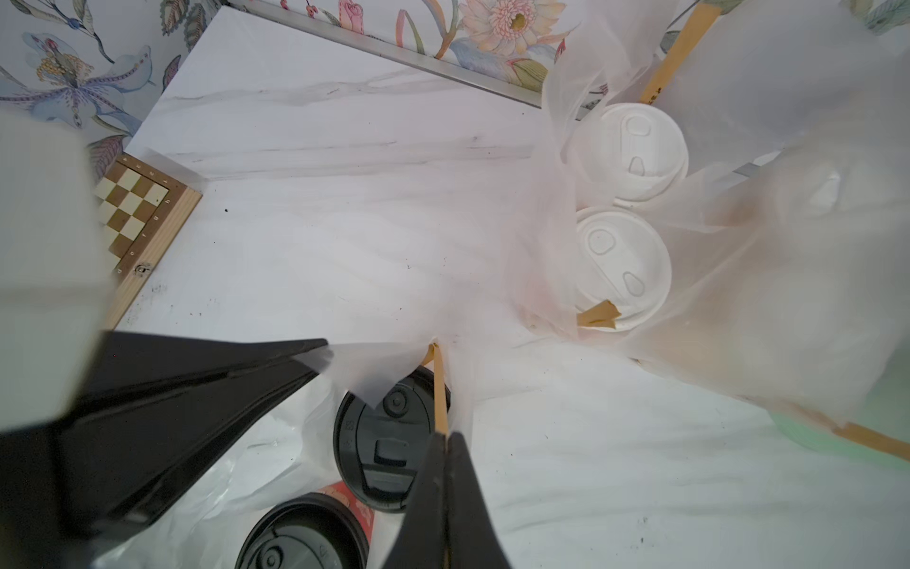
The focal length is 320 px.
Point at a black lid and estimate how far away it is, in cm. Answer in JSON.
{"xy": [308, 534], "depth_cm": 19.7}
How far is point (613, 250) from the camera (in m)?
0.229
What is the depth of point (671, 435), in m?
0.360
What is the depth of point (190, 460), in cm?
8.5
